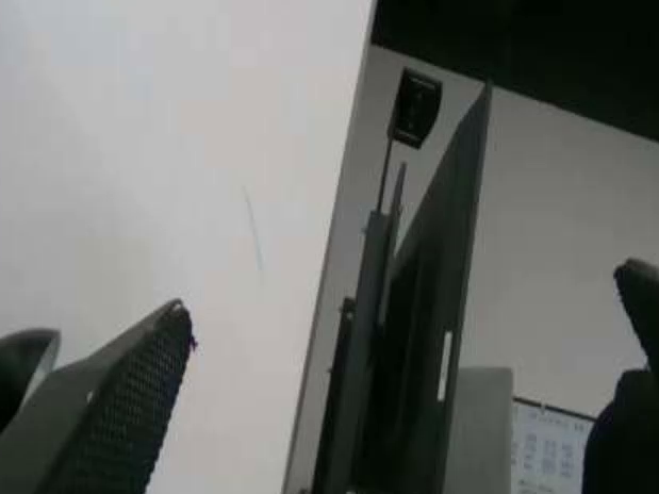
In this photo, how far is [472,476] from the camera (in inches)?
62.41

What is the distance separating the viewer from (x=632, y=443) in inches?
43.56

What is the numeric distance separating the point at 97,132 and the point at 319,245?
1.312 ft

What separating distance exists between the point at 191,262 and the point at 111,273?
0.413 ft

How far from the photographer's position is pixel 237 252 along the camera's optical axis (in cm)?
83.2

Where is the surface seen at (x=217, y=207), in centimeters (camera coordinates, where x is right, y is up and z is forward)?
(-17.5, 4.7, 84.7)

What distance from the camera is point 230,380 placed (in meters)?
0.802

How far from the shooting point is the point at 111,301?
82.7 centimetres

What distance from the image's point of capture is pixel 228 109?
87.9 centimetres

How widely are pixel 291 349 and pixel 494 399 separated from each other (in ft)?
2.978

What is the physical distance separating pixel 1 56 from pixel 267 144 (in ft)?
1.573

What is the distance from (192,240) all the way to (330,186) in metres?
0.230

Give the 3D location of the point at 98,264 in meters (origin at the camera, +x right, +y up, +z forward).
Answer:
(-0.361, -0.021, 0.836)

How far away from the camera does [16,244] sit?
0.848 metres

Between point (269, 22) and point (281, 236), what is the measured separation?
29.3 cm

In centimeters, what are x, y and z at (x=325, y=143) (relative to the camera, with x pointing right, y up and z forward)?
(-0.2, 12.9, 86.3)

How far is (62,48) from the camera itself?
36.01 inches

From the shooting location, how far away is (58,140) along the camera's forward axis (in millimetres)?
880
